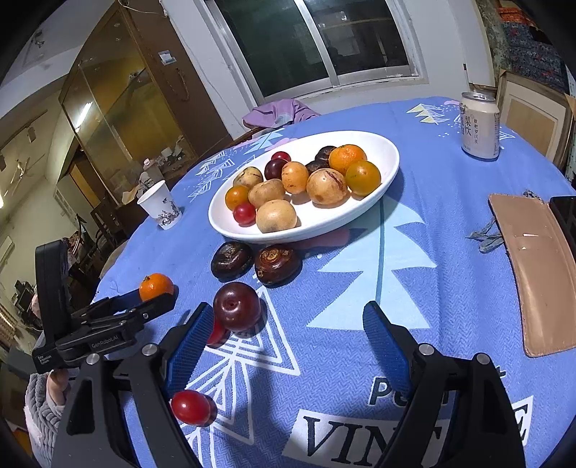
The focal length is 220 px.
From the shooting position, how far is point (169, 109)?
36.53 inches

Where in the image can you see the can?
(481,126)

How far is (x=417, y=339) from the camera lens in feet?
0.39

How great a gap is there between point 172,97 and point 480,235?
141.1 cm

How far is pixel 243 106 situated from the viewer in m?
1.26

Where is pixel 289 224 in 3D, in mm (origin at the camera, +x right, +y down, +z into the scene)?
(0, -21, 213)

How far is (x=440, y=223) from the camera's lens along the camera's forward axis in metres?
0.17

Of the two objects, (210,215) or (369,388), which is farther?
(210,215)

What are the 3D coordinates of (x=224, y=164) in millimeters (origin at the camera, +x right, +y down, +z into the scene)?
(-175, -221, 557)

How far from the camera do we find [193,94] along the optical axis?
3.525 ft

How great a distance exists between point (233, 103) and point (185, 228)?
130.2cm

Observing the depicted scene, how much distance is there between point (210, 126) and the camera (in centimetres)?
125.1

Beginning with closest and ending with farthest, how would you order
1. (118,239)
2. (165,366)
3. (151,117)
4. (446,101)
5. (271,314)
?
(165,366)
(271,314)
(446,101)
(151,117)
(118,239)

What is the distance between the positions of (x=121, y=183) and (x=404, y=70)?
2309 mm

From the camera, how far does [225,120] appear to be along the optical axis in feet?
4.43

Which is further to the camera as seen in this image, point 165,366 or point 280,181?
point 280,181

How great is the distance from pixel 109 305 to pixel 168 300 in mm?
93

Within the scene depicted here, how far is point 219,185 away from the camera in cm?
45.3
